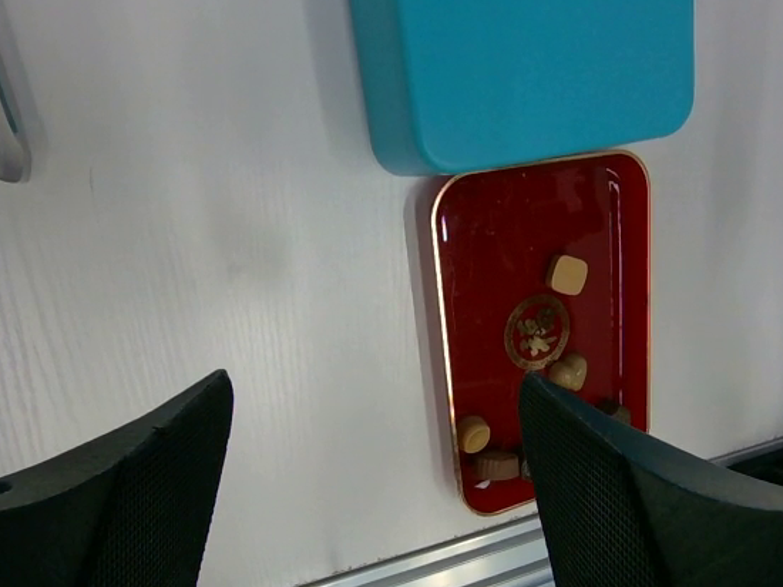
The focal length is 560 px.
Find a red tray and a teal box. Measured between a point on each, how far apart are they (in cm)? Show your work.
Red tray: at (501, 222), depth ≈ 37.0 cm
Teal box: at (491, 69), depth ≈ 27.8 cm
Difference in the image plane ≈ 6.6 cm
Depth difference = 37.0 - 27.8 = 9.2 cm
Straight-line distance = sqrt(difference in the image plane^2 + depth difference^2) = sqrt(6.6^2 + 9.2^2) = 11.3 cm
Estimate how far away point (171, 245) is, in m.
0.304
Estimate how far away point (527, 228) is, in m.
0.377
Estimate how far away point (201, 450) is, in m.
0.118
